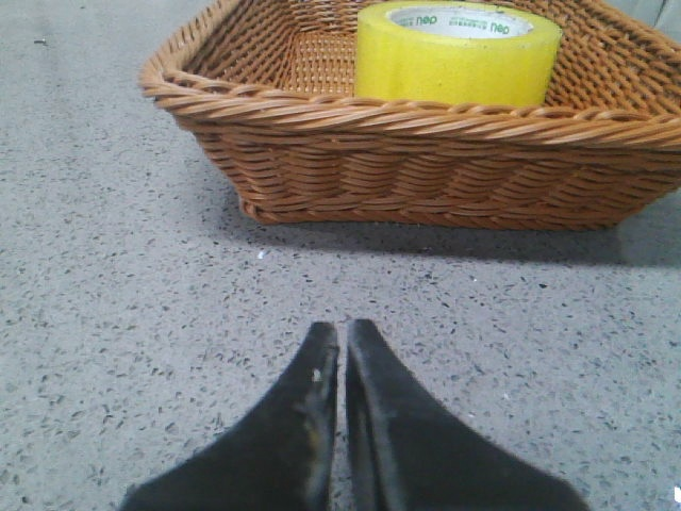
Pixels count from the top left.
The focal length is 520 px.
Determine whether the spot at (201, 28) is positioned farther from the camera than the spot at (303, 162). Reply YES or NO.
YES.
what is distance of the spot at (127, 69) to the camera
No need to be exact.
~40 centimeters.
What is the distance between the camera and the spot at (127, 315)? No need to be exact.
~18 centimeters.
